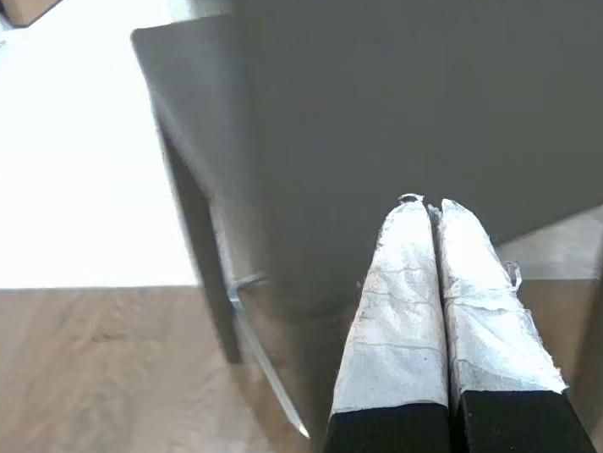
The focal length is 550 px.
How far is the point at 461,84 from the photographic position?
10.41 inches

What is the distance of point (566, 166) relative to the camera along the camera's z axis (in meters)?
0.339

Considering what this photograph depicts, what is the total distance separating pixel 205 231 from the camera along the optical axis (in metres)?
0.763

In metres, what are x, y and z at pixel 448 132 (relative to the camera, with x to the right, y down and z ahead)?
(0.076, -0.049, 0.280)

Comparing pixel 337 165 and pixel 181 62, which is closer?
pixel 337 165

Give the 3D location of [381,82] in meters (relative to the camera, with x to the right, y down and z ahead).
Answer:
(0.036, -0.064, 0.245)

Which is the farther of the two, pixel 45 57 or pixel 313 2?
pixel 45 57

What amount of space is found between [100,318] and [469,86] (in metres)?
0.980

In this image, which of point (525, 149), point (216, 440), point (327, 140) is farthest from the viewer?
point (216, 440)

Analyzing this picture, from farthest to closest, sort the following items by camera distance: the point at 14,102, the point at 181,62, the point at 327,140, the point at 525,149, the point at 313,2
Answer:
the point at 14,102
the point at 181,62
the point at 525,149
the point at 327,140
the point at 313,2

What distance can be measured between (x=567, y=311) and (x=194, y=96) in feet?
2.653

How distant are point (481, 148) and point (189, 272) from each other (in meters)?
0.932

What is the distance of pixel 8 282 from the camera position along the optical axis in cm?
119.7

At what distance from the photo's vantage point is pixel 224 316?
2.914 feet

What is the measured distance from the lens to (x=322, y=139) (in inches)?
9.88

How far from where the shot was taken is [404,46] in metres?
0.239

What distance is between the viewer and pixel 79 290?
3.811ft

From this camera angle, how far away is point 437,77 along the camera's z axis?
0.256 meters

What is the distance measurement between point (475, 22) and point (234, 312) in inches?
27.80

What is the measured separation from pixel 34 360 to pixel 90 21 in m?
1.659

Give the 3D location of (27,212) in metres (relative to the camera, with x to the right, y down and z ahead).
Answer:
(-0.622, -0.031, 1.371)

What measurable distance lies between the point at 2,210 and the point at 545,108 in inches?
53.61

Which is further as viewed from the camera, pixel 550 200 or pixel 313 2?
pixel 550 200
